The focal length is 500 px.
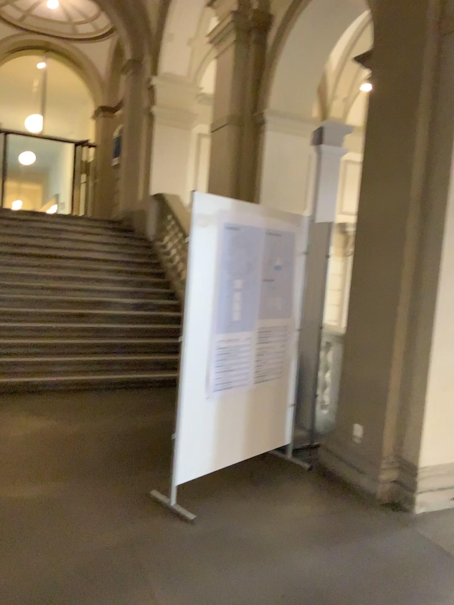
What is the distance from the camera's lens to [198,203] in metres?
3.05

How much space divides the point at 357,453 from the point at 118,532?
1.75 meters

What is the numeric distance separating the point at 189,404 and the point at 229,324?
58cm

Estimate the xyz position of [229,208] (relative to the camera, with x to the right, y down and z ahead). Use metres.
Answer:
(0.01, -0.60, 3.24)

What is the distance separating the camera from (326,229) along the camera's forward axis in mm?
4230

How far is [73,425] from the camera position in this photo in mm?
4371

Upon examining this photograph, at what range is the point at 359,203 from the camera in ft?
12.3

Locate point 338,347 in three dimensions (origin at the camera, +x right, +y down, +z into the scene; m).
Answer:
(0.97, 0.41, 4.41)

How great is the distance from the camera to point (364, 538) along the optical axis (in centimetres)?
290

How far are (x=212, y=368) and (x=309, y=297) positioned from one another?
1314 millimetres

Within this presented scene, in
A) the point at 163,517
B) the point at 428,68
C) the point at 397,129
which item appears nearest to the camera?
the point at 163,517

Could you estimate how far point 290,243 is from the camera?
3.74 metres

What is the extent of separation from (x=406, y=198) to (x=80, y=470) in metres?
2.90

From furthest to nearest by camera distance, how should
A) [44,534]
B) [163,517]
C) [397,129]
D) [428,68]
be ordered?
[397,129], [428,68], [163,517], [44,534]

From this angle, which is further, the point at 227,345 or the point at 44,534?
the point at 227,345

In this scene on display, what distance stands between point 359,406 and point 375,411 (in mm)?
155

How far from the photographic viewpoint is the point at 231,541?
2.76m

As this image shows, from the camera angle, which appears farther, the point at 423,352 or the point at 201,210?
the point at 423,352

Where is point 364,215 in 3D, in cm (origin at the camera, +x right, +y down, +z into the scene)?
(100, -63, 370)

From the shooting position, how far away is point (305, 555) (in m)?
2.69

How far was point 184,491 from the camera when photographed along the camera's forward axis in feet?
10.8

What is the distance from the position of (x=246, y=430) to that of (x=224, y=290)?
1068mm

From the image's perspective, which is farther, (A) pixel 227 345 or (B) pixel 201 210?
(A) pixel 227 345
